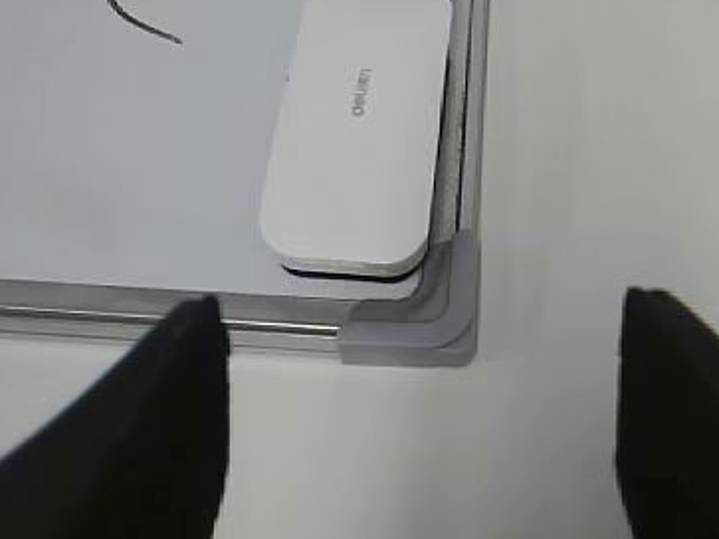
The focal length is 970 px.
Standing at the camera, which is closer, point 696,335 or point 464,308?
point 696,335

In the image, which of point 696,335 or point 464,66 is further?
point 464,66

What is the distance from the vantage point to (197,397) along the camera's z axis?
0.106m

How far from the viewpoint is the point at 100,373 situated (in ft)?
1.165

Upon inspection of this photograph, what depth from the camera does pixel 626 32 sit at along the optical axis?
16.05 inches

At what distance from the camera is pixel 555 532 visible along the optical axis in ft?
1.036

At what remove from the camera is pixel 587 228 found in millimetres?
365

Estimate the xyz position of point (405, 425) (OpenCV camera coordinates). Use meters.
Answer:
(0.016, 0.052, 0.336)

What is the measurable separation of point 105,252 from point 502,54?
0.592ft

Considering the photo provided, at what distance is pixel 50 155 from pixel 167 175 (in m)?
0.049

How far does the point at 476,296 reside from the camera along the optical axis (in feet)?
1.132

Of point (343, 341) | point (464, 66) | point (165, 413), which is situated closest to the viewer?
point (165, 413)

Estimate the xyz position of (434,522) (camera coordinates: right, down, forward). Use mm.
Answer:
(24, 80, 321)

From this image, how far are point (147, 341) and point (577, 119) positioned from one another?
0.311 meters

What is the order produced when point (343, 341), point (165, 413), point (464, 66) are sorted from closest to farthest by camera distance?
point (165, 413) → point (343, 341) → point (464, 66)

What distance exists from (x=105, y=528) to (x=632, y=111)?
344 mm

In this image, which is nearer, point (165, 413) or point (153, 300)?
point (165, 413)

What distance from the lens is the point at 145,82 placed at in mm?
408

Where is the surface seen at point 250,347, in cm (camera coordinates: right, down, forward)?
(-3.8, 2.7, 35.1)

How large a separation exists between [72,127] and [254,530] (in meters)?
0.178

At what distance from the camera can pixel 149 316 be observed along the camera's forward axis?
0.351 m

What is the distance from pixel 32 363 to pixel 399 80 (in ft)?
0.552

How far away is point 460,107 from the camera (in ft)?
1.266
